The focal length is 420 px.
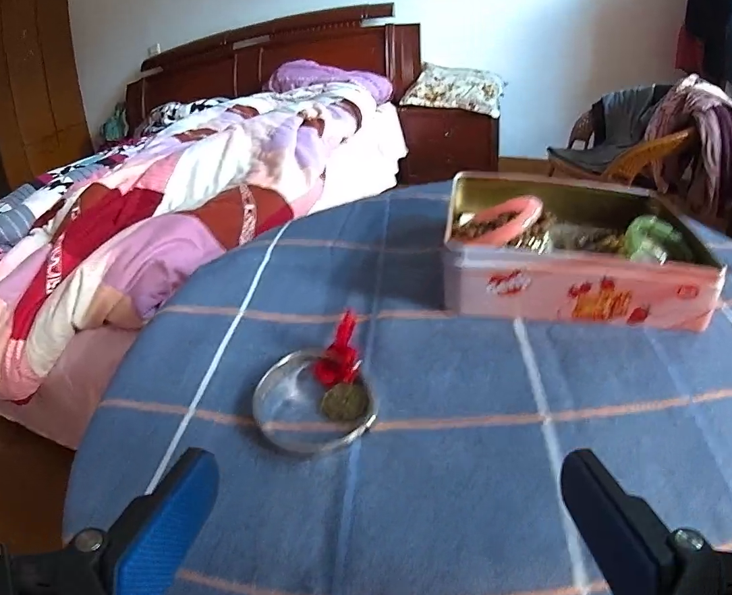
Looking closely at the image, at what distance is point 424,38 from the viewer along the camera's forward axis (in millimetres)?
1989

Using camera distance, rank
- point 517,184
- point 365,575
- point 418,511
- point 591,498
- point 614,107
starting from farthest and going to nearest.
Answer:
point 614,107 → point 517,184 → point 418,511 → point 365,575 → point 591,498

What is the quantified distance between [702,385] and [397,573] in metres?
0.197

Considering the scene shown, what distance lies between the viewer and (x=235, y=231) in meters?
0.612

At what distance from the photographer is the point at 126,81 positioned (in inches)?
94.41

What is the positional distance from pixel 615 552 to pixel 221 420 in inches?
7.12

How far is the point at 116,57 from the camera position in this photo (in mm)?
2301

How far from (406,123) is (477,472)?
2.051 metres

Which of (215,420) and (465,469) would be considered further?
(215,420)

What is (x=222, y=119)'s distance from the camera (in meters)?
1.363

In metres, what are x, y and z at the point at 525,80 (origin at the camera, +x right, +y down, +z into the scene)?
(0.878, -1.254, 1.991)

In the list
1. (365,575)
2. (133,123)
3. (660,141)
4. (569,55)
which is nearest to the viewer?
(365,575)

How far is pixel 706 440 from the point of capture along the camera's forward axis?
5.74 inches

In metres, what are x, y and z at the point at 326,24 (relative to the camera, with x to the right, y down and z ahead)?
(-0.240, -1.549, 1.961)

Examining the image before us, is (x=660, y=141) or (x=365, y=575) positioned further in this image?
(x=660, y=141)

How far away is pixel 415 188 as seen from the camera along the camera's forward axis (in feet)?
1.359

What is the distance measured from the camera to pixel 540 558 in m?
0.121

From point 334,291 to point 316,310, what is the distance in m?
0.023

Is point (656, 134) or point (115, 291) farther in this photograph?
point (656, 134)

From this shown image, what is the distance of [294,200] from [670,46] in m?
2.470

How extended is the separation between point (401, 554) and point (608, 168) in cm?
118.7

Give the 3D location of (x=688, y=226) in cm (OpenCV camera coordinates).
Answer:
(24.9, -6.3, 24.7)

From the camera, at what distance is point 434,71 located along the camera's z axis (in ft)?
6.365
